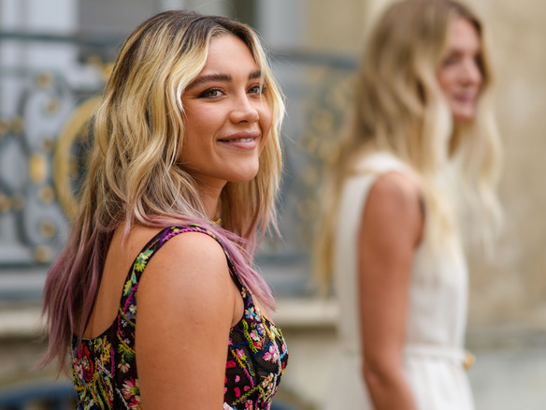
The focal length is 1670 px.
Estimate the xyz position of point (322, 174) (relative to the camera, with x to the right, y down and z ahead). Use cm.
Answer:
(30, -18, 1014)

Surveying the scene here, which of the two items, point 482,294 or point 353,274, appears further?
point 482,294

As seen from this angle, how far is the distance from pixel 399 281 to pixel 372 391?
35cm

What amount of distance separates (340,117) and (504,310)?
204cm

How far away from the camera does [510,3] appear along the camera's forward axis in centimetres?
1142

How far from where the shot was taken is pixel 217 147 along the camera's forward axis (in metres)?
2.94

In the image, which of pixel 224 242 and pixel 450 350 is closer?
pixel 224 242

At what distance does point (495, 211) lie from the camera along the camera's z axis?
636cm

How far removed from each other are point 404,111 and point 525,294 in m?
6.19

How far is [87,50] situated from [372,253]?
15.2ft

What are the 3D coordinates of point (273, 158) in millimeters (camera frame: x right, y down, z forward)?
(1, -93, 3344)

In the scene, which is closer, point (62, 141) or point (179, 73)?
point (179, 73)

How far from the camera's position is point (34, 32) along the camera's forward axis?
868 cm

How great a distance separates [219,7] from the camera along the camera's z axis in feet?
35.6

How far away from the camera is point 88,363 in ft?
9.60

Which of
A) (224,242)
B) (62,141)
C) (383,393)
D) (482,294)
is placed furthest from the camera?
(482,294)

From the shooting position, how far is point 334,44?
1104 centimetres

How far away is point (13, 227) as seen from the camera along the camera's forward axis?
9127 mm

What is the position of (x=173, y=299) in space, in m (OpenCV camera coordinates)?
(-0.15, 0.15, 2.58)

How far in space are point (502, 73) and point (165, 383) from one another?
917 centimetres

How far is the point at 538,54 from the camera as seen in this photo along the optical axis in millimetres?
11683

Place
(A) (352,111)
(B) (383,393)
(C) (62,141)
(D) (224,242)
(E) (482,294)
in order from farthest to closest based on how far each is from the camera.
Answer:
(E) (482,294), (C) (62,141), (A) (352,111), (B) (383,393), (D) (224,242)

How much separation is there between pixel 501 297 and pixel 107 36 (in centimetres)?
376
